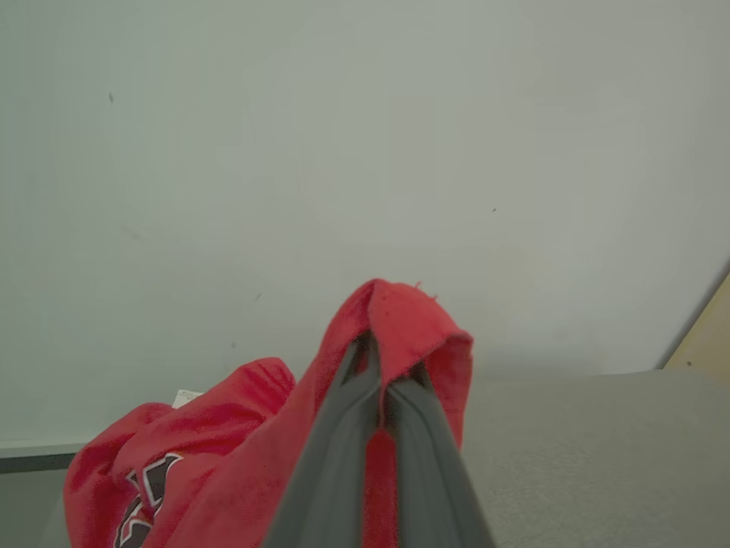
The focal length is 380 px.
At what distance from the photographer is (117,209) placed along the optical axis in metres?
0.466

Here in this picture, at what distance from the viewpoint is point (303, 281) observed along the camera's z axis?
1.857ft

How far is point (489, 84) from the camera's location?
502 millimetres

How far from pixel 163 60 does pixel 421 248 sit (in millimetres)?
393

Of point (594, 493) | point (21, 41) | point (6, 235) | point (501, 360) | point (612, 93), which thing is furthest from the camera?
point (501, 360)

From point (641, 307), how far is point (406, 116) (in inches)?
27.04

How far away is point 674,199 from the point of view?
66.4cm

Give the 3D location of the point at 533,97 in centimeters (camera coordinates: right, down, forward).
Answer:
(23.5, -24.6, 52.2)

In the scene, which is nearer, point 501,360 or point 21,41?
point 21,41

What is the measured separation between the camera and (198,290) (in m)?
0.534

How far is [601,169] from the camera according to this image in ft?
1.966

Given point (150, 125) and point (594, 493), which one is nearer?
point (594, 493)

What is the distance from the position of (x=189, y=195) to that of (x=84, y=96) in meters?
0.138

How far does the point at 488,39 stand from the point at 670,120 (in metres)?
0.363

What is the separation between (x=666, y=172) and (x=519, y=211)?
297 mm

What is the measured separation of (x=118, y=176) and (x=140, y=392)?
330 millimetres

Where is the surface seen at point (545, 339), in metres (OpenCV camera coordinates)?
(0.378, 0.136, 0.749)

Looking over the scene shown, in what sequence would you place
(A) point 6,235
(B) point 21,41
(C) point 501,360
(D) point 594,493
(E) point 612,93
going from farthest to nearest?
(C) point 501,360 → (E) point 612,93 → (A) point 6,235 → (B) point 21,41 → (D) point 594,493

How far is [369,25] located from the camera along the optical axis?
443 mm

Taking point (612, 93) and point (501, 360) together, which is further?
point (501, 360)

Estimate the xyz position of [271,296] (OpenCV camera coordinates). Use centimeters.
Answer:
(-13.9, 3.4, 56.4)

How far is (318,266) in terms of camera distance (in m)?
0.562

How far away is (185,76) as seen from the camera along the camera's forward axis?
16.75 inches
